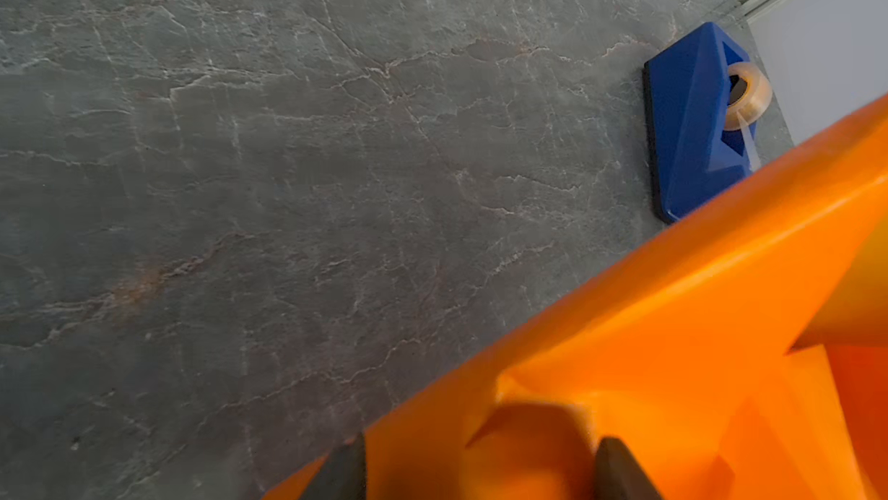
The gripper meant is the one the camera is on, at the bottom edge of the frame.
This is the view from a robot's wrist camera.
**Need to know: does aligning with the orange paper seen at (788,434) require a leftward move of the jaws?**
no

